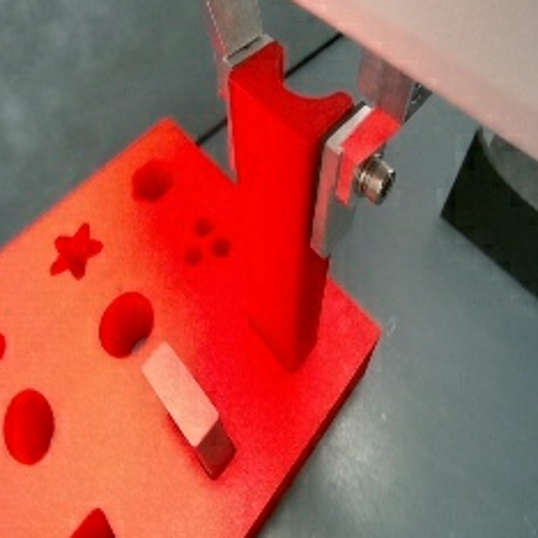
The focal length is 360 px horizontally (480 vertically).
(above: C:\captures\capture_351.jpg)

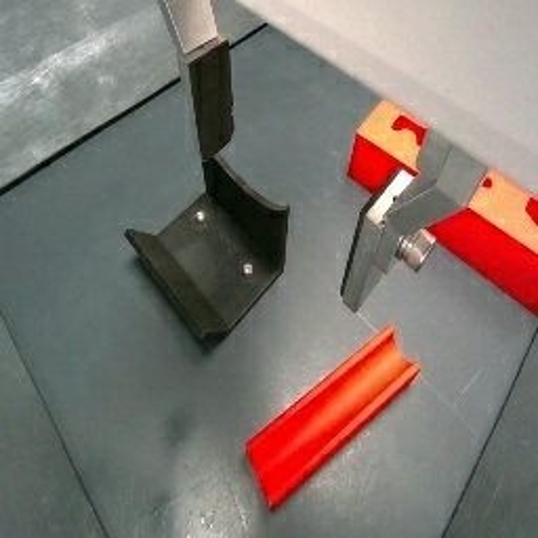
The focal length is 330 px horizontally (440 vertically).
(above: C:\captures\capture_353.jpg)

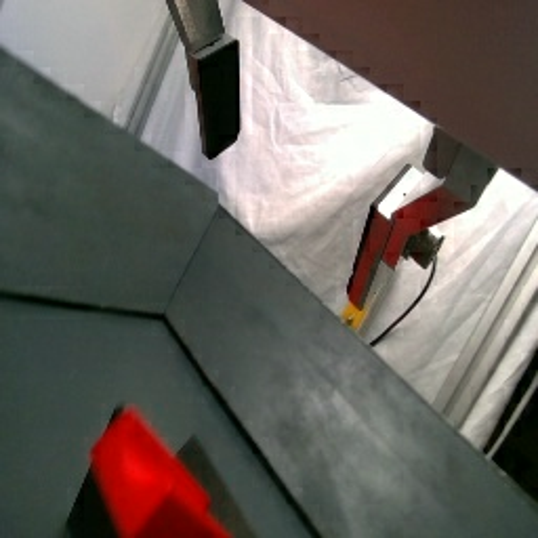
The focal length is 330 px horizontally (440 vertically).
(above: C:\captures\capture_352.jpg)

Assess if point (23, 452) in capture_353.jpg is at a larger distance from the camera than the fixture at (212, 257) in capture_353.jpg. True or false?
False.
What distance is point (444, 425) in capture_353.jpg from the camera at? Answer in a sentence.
Point (444, 425) in capture_353.jpg sits about 27.8 cm away.
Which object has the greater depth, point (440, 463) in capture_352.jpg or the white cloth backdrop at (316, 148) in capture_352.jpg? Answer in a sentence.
My answer is the white cloth backdrop at (316, 148) in capture_352.jpg.
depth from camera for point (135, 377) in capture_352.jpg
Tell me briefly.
Roughly 37.9 cm from the viewpoint.
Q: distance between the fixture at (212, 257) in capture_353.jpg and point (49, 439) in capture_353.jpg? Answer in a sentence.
It comes to 18.3 cm.
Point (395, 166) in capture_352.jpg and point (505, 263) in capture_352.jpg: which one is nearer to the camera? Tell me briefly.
point (505, 263) in capture_352.jpg
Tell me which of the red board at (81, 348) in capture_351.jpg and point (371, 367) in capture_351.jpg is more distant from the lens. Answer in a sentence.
Point (371, 367) in capture_351.jpg is more distant.
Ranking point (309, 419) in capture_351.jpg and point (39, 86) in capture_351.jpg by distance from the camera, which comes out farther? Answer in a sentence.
It would be point (39, 86) in capture_351.jpg.
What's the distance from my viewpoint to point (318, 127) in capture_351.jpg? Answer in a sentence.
I'd estimate 11.7 cm.
